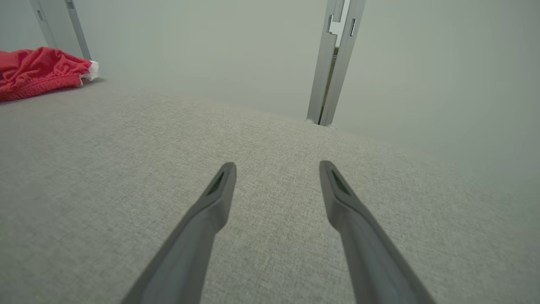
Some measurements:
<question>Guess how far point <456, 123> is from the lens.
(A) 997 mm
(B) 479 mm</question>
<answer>B</answer>
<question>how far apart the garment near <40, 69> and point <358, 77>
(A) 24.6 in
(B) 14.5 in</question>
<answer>A</answer>
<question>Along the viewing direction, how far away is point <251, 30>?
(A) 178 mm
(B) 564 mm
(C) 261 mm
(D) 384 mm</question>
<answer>B</answer>
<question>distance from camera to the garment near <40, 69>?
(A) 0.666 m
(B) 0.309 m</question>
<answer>B</answer>
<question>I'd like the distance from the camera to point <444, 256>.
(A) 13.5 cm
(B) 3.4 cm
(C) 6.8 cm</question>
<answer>A</answer>
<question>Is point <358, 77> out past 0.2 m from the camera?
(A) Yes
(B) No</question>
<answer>A</answer>
